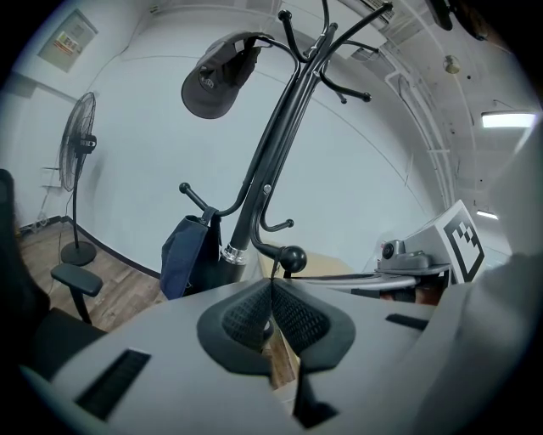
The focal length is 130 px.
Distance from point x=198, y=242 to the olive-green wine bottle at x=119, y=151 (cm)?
No olive-green wine bottle in this image.

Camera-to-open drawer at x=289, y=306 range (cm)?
No open drawer in this image.

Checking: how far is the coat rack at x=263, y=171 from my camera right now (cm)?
19

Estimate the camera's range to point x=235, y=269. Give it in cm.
23

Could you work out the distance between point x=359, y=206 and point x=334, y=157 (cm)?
67

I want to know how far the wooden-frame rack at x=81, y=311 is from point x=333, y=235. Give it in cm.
No wooden-frame rack in this image.

